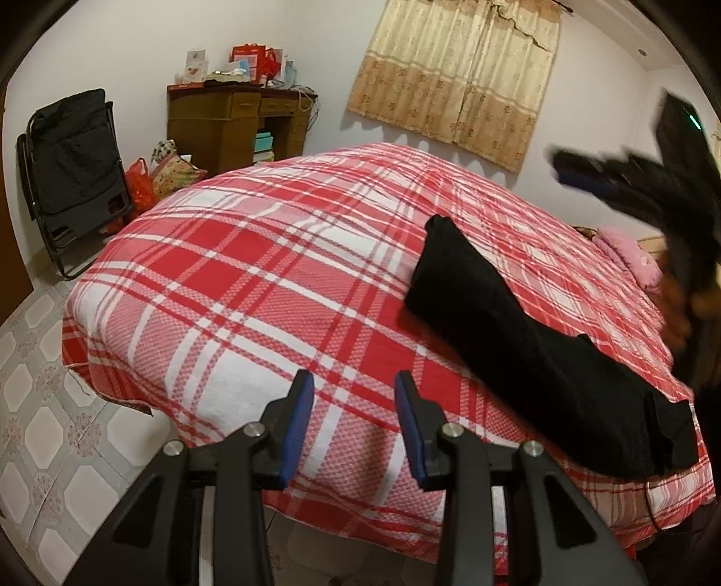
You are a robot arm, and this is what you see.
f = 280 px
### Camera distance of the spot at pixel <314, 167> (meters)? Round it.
around 0.41 m

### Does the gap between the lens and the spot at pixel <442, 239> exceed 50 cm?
no

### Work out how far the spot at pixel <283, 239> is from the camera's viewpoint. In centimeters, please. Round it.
around 21 cm

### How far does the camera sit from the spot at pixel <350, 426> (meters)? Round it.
around 0.13 m

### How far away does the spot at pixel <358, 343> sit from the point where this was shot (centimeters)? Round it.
around 16 cm

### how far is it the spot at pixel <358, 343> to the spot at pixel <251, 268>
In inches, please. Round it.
around 3 in

